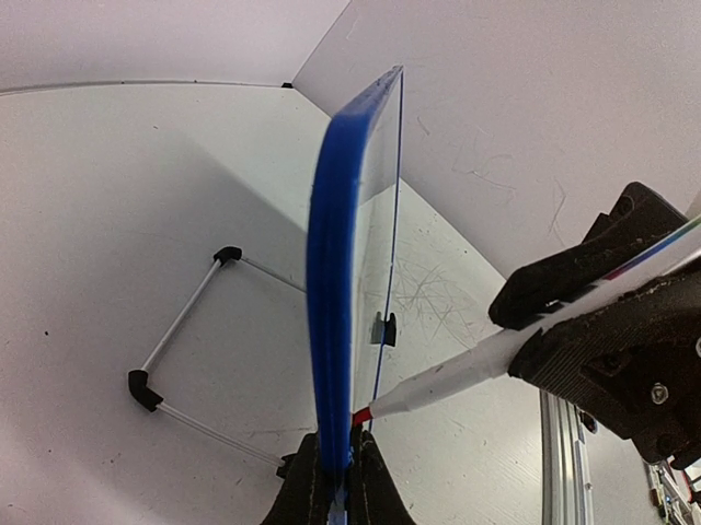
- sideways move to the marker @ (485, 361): 3.2 centimetres right
